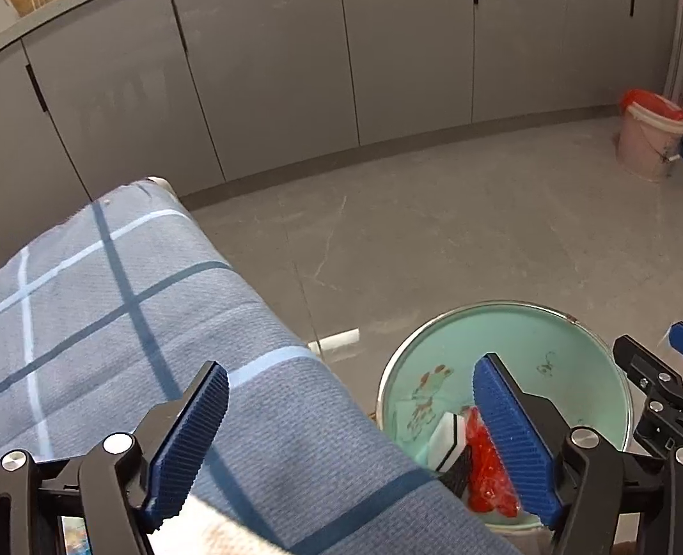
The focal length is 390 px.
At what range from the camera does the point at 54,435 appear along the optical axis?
195mm

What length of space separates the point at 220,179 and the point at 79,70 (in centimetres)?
54.2

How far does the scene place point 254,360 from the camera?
0.742 ft

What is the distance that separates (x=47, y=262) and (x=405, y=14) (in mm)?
1031

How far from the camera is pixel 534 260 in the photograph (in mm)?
893

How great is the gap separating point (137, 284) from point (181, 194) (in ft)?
3.051

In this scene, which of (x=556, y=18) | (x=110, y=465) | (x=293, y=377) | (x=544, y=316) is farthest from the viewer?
(x=556, y=18)

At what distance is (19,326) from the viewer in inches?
10.30

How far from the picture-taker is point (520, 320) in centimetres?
35.5

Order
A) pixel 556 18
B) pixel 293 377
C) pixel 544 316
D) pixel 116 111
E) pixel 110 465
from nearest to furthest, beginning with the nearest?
1. pixel 110 465
2. pixel 293 377
3. pixel 544 316
4. pixel 116 111
5. pixel 556 18

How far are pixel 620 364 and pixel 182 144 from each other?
110.4 centimetres

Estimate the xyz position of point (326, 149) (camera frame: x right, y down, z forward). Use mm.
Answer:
(-46, -387, 1154)

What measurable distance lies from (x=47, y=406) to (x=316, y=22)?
100.7 cm

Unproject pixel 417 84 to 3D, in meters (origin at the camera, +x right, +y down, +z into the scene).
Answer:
(0.227, -0.576, 1.070)

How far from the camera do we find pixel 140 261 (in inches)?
11.78

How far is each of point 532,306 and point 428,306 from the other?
1.649ft

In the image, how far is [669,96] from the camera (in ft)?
4.177

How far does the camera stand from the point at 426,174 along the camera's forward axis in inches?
46.05

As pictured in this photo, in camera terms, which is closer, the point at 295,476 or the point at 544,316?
the point at 295,476

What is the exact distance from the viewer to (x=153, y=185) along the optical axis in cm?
39.8

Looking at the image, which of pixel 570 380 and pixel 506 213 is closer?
pixel 570 380

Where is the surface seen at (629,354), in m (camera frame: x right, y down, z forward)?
(0.158, 0.044, 0.172)

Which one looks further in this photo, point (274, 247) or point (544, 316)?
point (274, 247)
